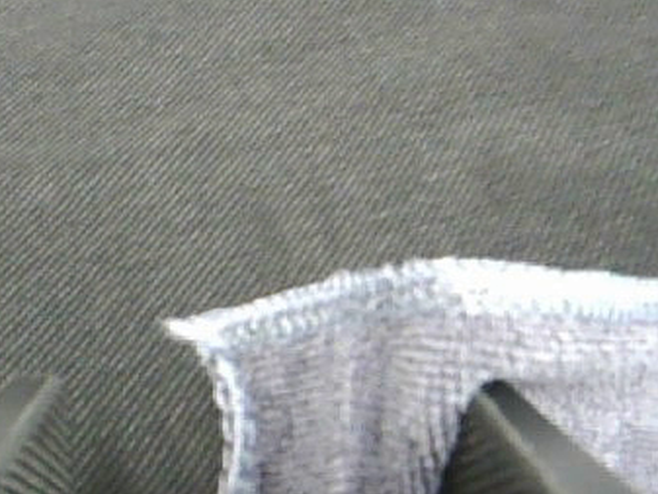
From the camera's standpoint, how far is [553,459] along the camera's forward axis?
96mm

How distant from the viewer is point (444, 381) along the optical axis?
11.5 cm

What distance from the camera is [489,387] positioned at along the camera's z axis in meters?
0.114

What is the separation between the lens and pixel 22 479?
3.81 inches
